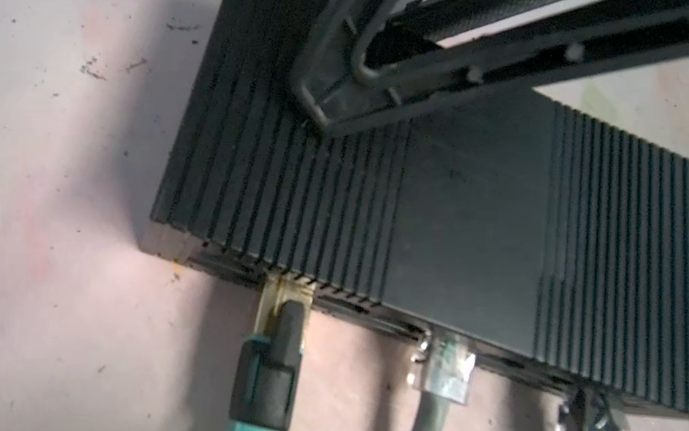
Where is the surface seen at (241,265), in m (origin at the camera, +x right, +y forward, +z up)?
(-0.024, 0.100, -0.011)

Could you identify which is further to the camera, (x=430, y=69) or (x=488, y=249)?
(x=488, y=249)

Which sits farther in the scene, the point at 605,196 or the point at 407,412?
the point at 605,196

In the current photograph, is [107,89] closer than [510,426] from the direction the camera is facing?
Yes

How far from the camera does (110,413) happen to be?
0.088 meters

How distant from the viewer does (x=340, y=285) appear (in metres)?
0.100

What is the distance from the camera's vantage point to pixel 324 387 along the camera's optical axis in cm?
11.5

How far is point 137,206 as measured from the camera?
0.105m

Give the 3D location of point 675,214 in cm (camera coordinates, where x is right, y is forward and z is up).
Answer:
(9.1, 15.3, 0.0)

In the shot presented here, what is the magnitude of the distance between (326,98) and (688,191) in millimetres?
117

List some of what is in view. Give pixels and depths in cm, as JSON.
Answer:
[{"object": "teal-and-black plug", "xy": [266, 377], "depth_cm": 9.1}, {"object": "black ribbed network switch", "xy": [475, 210], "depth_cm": 12.4}]

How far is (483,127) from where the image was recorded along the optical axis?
133 millimetres

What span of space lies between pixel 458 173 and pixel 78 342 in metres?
0.100

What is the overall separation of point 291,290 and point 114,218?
0.046 metres

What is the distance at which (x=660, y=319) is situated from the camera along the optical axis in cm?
13.7

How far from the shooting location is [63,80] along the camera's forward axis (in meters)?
0.106

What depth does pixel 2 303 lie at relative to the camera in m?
0.084

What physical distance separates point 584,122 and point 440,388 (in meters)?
0.086
